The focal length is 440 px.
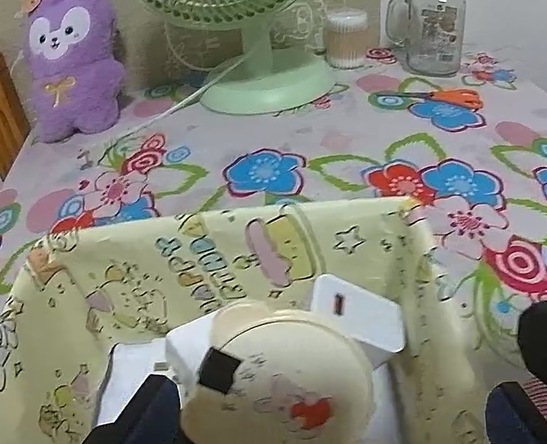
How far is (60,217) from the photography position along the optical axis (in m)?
0.394

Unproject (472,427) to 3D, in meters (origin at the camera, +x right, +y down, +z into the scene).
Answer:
(0.060, 0.063, 0.113)

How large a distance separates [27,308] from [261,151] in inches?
11.24

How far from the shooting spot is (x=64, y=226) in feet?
1.257

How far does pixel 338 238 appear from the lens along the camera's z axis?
202 mm

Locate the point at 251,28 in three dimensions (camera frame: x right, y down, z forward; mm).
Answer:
(-31, -231, 485)

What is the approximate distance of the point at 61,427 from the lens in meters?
0.181

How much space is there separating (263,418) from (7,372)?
0.380 feet

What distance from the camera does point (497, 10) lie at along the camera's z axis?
61.7cm

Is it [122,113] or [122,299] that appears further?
[122,113]

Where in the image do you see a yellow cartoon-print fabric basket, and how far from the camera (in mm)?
[254, 250], 207 mm

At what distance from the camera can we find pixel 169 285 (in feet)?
0.721

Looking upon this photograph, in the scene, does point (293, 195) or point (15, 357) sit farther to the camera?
point (293, 195)

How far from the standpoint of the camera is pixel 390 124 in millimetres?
440

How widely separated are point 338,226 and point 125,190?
27.2 centimetres

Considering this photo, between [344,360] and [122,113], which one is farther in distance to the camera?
[122,113]

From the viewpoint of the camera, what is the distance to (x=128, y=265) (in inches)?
8.39

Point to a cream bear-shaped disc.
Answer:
(283, 406)

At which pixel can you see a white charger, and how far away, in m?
[361,314], 0.186 m

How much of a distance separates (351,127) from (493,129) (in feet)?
0.507
